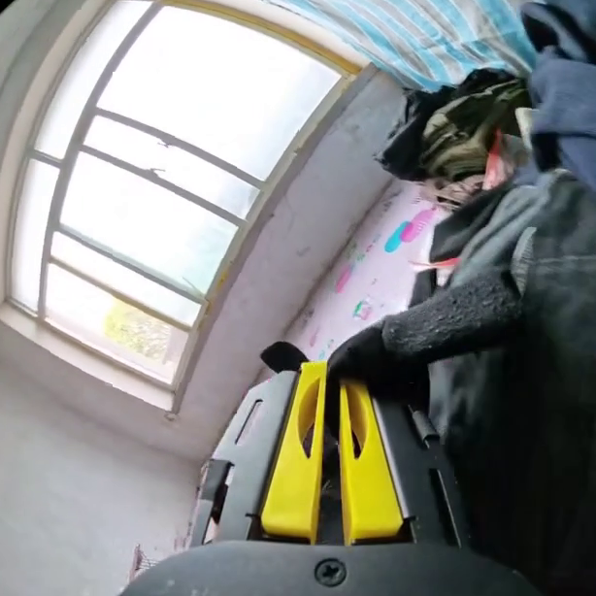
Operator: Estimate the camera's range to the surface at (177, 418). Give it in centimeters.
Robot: The depth is 196.0 cm.
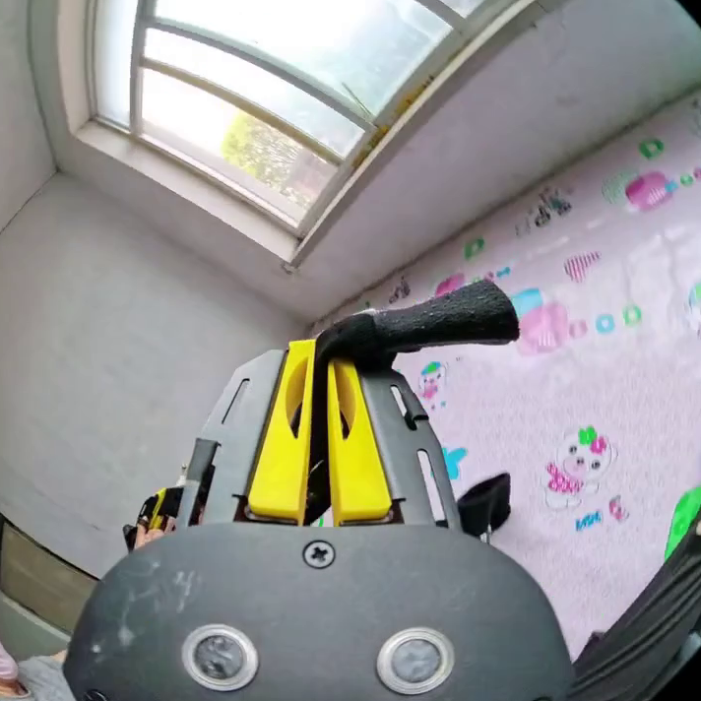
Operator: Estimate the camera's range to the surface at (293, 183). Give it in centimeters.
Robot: The depth is 139.5 cm.
